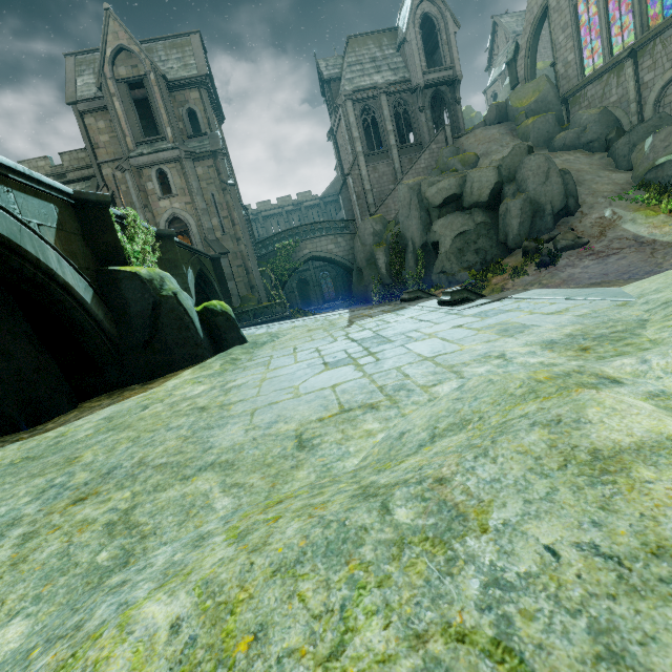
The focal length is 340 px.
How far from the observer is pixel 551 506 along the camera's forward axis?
1.03m

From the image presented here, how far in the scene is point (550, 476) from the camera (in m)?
1.12

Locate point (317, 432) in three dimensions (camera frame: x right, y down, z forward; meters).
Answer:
(-0.17, 0.89, 3.11)

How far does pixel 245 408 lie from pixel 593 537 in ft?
12.9

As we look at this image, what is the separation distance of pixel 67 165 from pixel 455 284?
30.2 metres

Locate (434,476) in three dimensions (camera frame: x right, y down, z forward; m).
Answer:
(0.38, 0.55, 1.31)

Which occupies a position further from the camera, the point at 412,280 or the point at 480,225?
the point at 412,280

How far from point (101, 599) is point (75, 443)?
13.2 ft

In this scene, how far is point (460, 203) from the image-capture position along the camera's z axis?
21.1 m

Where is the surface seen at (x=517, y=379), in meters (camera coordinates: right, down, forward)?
(1.25, 0.30, 2.32)

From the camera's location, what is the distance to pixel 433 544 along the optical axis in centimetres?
106

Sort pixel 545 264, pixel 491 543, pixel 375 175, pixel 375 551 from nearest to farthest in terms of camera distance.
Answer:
pixel 491 543 → pixel 375 551 → pixel 545 264 → pixel 375 175

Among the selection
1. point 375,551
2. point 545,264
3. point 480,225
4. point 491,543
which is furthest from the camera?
point 480,225

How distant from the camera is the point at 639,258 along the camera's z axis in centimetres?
1352

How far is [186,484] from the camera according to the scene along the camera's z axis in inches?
109

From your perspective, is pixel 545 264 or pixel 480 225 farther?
pixel 480 225

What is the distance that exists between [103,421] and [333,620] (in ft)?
19.8

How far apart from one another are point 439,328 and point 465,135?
30.5 metres

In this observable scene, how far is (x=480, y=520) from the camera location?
1.08m

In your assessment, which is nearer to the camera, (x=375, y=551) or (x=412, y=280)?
(x=375, y=551)

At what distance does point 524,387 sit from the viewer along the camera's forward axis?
5.88 feet

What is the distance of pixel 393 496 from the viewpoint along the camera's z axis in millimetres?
1306

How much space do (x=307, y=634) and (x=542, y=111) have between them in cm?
3523
